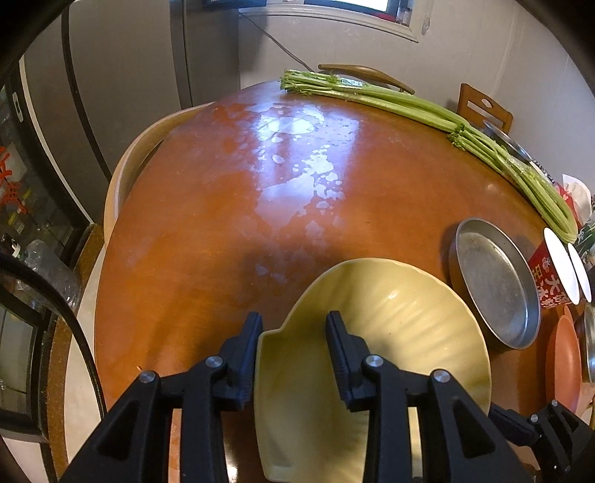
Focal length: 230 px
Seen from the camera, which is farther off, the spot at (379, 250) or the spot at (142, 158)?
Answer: The spot at (142, 158).
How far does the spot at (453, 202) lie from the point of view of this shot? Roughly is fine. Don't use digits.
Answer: Nine inches.
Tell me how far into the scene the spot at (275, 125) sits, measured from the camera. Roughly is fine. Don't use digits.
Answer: Ten inches.
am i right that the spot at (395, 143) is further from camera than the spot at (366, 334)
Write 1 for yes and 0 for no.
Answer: 1
